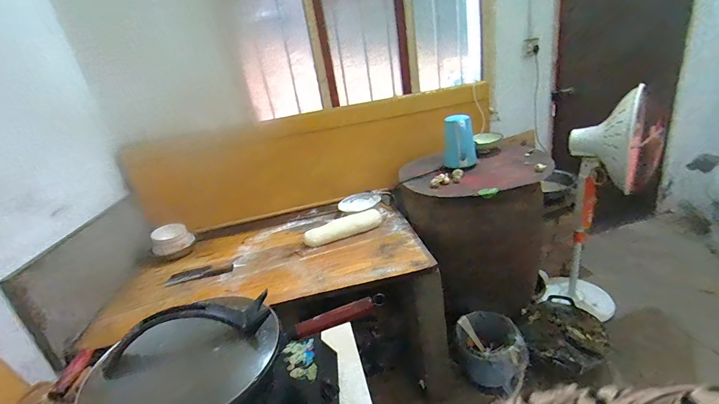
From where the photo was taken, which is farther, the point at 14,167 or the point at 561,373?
the point at 561,373

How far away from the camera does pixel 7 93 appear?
109.9cm

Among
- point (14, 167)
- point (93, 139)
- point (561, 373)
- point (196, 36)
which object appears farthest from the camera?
point (196, 36)

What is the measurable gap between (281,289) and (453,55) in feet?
4.956

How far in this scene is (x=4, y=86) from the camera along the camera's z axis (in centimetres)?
108.7

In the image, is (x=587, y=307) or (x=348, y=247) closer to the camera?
(x=348, y=247)

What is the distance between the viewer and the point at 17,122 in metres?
1.128

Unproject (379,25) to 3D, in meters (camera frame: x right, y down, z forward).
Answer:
(0.097, -0.872, 1.630)

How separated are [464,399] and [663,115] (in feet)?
6.085

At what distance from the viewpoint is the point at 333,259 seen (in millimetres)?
1316

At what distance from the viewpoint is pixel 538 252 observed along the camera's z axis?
1.785 m

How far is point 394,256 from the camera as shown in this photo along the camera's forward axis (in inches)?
49.09

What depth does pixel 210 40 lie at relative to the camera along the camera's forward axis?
5.251ft

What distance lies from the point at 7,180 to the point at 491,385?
185.9 cm

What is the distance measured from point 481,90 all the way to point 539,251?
0.915 m

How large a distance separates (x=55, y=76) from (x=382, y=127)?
150.1cm

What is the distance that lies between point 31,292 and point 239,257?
2.106ft

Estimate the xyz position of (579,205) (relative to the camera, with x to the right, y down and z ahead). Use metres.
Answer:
(1.102, 0.017, 1.654)

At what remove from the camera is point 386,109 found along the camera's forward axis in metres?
1.889

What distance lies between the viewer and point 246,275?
1.276 meters

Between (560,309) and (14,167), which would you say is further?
(560,309)

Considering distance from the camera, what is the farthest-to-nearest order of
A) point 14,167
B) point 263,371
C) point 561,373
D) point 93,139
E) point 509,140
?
point 509,140, point 93,139, point 561,373, point 14,167, point 263,371

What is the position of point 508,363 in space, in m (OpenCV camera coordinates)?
(0.587, 0.640, 1.303)
